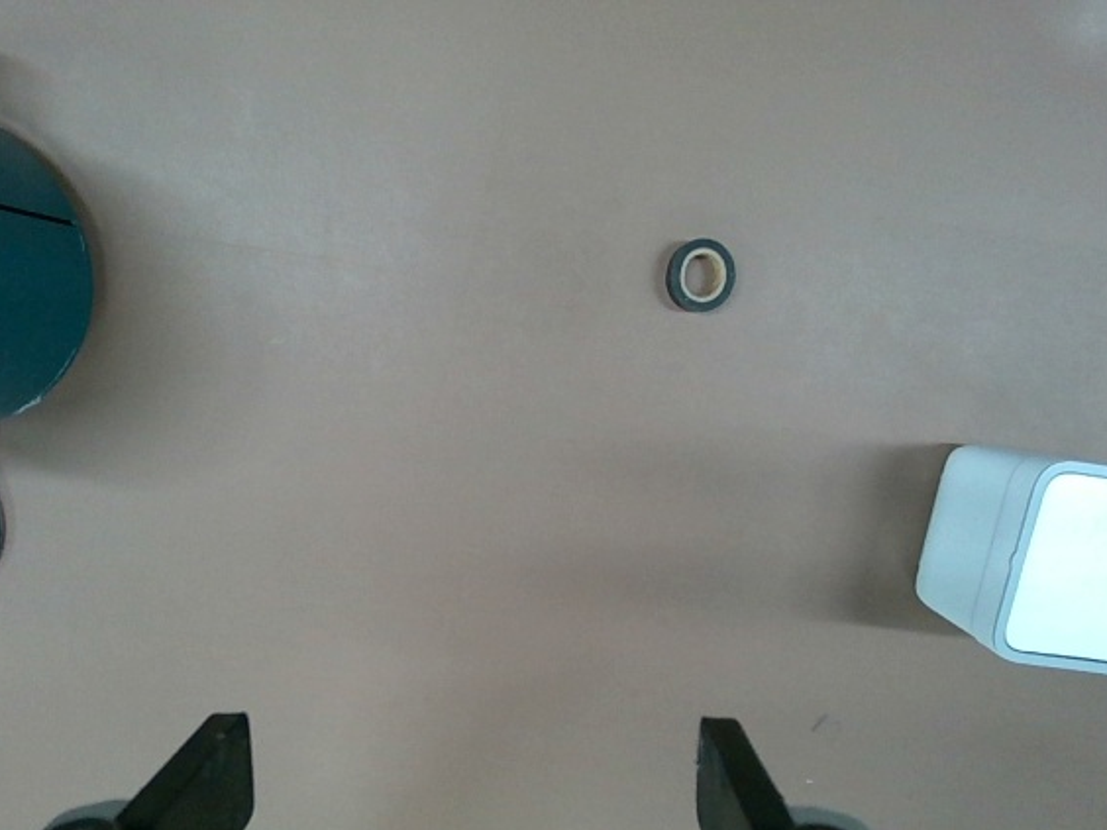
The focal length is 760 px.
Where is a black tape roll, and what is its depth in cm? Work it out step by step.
Location: (705, 250)
Edges: (700, 240), (700, 311)
Span in the image = 311 - 240 = 71 px
Real span ≈ 5.4 cm
Distance from the camera = focal length · real span / span in the image = 760 · 5.4 / 71 = 57.8 cm
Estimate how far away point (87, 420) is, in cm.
59.6
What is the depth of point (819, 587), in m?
0.647
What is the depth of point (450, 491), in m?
0.618
